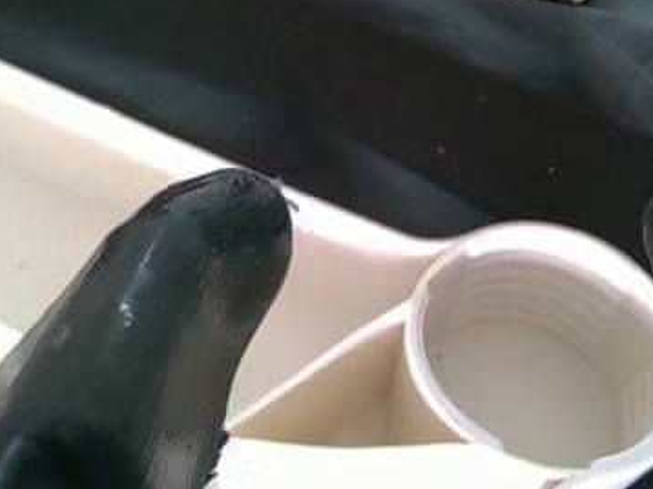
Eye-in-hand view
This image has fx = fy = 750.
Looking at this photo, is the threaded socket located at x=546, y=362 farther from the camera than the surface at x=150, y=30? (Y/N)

N

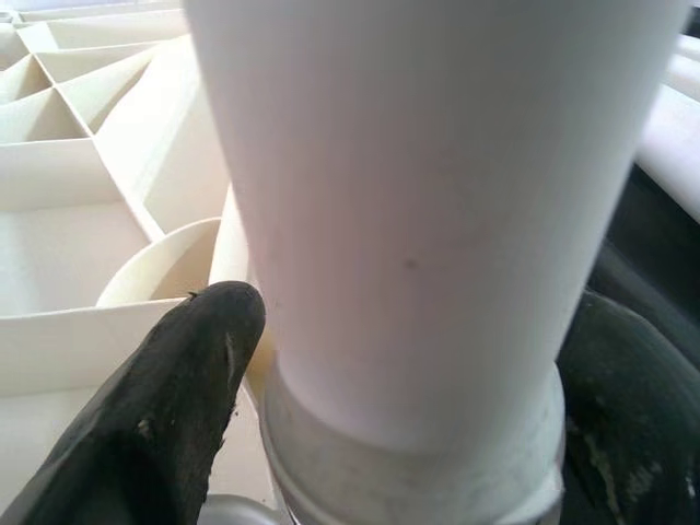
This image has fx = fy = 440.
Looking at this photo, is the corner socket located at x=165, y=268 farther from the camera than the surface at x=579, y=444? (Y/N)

Y

